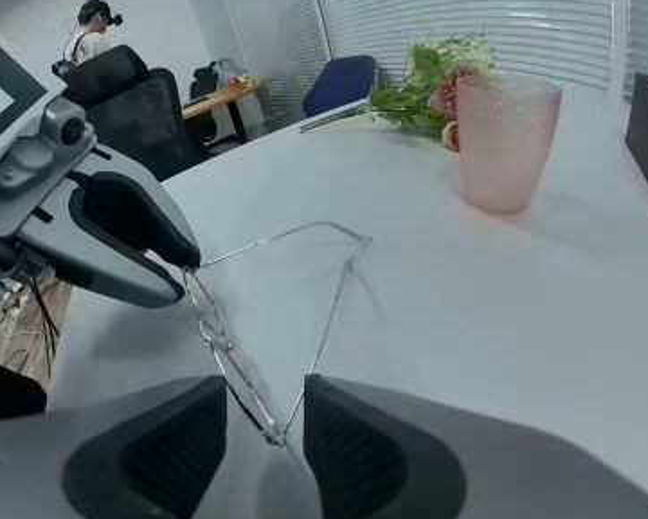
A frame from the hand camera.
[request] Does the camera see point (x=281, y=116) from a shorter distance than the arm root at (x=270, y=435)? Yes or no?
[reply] no
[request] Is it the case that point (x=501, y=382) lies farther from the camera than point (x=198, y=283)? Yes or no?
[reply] no
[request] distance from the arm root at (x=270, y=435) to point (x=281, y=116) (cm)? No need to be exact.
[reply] 209 centimeters
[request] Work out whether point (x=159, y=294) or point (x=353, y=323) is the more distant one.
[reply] point (x=353, y=323)
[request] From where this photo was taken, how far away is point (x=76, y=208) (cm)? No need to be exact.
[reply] 11 centimeters
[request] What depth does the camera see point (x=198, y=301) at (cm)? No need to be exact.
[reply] 20 centimeters
